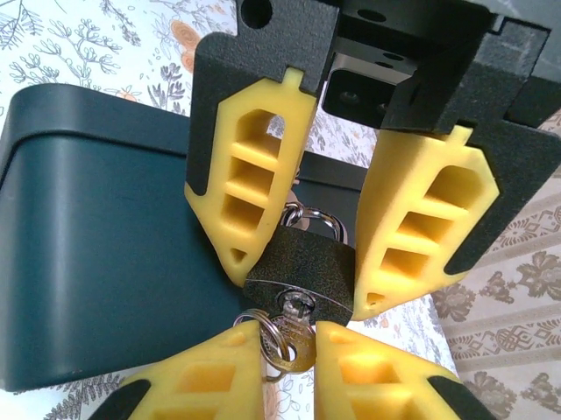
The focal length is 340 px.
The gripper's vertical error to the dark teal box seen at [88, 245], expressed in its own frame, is 1.1in up.
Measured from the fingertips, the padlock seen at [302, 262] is 0.9in away.
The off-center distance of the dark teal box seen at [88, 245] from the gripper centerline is 2.0in to the left.
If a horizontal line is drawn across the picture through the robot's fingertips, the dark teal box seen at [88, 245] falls above it.
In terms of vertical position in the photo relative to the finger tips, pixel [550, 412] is further down.
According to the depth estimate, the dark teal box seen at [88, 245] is 3.4in from the camera.
